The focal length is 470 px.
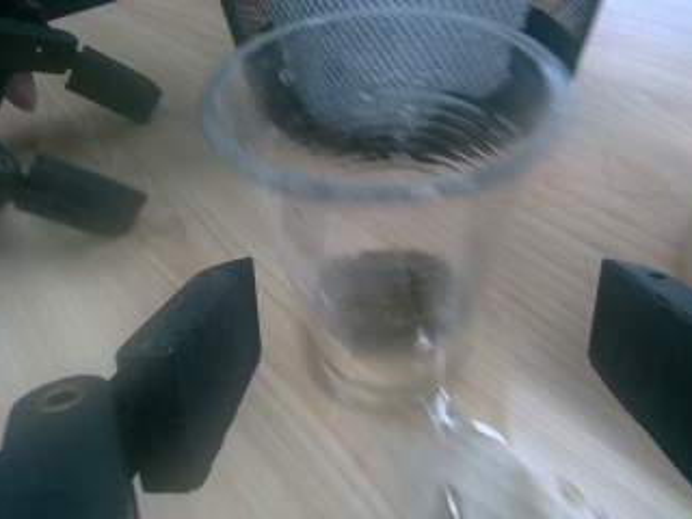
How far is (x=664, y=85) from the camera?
26.5 centimetres

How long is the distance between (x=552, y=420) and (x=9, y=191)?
0.670ft

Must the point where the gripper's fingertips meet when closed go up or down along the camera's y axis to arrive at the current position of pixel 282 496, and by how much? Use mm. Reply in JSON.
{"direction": "down", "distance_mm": 62}

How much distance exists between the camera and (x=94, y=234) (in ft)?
0.733

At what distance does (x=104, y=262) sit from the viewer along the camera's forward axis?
0.211 metres

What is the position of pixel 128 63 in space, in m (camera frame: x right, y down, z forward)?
(-0.153, -0.139, 0.345)

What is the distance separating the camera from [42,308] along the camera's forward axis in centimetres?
19.7

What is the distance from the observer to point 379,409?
0.151m

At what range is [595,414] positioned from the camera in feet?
0.463

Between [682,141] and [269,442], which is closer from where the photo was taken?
[269,442]

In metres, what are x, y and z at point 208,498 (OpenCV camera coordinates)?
(-0.039, 0.069, 0.140)

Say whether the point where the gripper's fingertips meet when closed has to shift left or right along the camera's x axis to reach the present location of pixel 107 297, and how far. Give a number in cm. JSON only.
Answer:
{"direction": "left", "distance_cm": 11.4}

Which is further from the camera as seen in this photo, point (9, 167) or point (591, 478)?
point (9, 167)

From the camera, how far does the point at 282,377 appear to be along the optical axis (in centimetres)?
16.4

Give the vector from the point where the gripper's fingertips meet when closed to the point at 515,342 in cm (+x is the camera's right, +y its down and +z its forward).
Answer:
(4.2, 2.3, 5.0)

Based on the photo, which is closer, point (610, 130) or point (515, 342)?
point (515, 342)

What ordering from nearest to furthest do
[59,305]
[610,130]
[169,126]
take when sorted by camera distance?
[59,305], [610,130], [169,126]

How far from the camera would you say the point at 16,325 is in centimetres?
19.2

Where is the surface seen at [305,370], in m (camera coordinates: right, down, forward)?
(-0.013, 0.039, 0.165)

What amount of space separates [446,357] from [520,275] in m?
0.048

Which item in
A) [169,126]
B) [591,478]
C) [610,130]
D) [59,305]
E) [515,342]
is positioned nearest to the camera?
[591,478]

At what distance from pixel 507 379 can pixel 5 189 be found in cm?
18.8

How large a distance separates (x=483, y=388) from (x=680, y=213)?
127mm

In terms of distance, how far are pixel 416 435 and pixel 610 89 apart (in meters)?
0.241

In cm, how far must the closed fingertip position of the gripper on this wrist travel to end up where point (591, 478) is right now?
7.9

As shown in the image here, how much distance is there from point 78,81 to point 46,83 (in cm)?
9.5

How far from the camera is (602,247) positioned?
0.186 m
